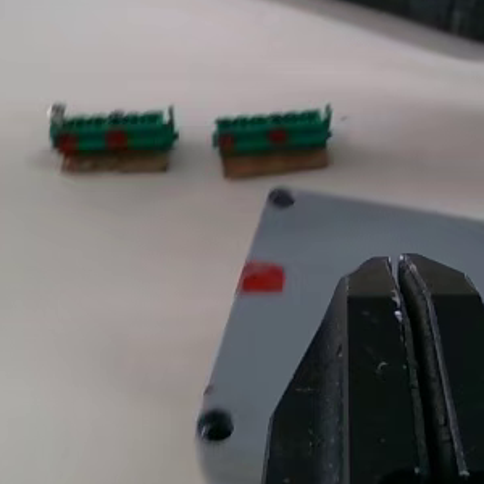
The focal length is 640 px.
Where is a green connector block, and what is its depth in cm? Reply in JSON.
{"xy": [246, 134], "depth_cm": 25.7}
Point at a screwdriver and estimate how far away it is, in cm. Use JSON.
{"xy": [479, 5], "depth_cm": 31.7}
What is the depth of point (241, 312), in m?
0.157
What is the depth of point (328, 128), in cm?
26.7
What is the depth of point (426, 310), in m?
0.075
